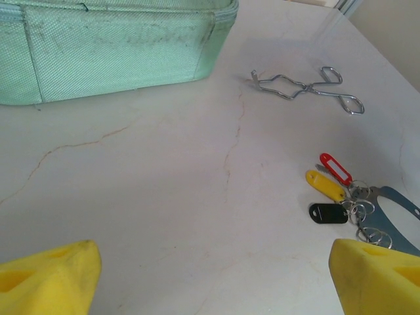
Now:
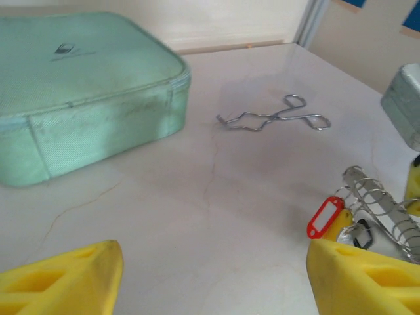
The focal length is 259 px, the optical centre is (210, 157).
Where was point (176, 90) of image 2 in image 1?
[218, 26]
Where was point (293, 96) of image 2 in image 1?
[330, 69]
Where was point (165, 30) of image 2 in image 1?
out of view
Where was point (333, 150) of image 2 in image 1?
[363, 140]
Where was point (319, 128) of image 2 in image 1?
[352, 113]
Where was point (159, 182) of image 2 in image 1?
[175, 135]
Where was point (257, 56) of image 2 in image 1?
[297, 13]
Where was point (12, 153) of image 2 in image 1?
out of view
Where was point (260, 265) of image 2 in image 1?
[277, 254]
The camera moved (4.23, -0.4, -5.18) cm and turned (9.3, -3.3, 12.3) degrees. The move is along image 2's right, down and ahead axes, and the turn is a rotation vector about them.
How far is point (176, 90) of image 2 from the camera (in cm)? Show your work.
Match in image 1: (218, 26)
Lens distortion: small
Without the rotation = (218, 26) rotated by (-9.3, 3.3, -12.3) degrees = (210, 75)
Parallax in x = 210 − 176 = 34 px
Pixels from centre = 210 − 210 = 0 px
Depth = (focal length × move right − pixels from centre × move ahead) ÷ parallax = (259 × 4.23 − 0 × (-5.18)) ÷ 34 = (1095.57 − 0) ÷ 34 = 1095.57 ÷ 34 = 32.2 cm
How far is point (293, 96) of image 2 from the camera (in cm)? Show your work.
Match in image 1: (330, 69)
Lens distortion: small
Without the rotation = (330, 69) rotated by (-9.3, 3.3, -12.3) degrees = (325, 88)
Parallax in x = 325 − 293 = 32 px
Pixels from centre = 325 − 210 = 115 px
Depth = (focal length × move right − pixels from centre × move ahead) ÷ parallax = (259 × 4.23 − 115 × (-5.18)) ÷ 32 = (1095.57 − (-595.7)) ÷ 32 = 1691.27 ÷ 32 = 52.9 cm
